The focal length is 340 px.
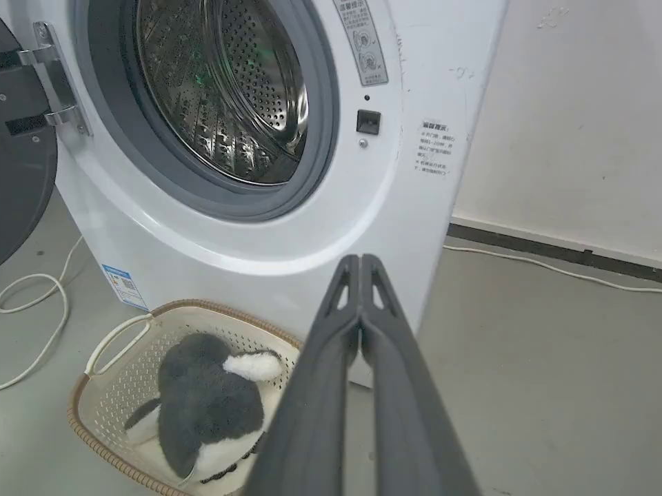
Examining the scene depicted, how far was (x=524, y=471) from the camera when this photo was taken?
0.496 m

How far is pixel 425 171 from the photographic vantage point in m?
0.334

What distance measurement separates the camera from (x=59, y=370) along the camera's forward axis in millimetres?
655

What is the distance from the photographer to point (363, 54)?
12.58 inches

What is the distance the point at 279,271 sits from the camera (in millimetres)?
495

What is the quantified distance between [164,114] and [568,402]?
2.863ft

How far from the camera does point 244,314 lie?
1.885 ft

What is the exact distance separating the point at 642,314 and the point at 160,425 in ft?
3.430

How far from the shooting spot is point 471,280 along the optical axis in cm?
85.1

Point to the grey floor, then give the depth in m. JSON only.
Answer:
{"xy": [567, 357], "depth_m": 0.658}

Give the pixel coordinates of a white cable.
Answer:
[55, 337]

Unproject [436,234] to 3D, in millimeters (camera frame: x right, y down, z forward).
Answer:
(117, -16, 367)

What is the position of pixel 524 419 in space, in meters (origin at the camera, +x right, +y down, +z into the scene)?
(0.351, 0.310, 0.562)

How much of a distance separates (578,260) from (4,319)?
1405 mm

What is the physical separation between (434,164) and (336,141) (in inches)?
4.48

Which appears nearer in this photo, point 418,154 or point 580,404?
point 418,154

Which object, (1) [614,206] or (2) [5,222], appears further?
(1) [614,206]

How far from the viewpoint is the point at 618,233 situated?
0.802 meters

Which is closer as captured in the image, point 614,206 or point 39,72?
point 39,72
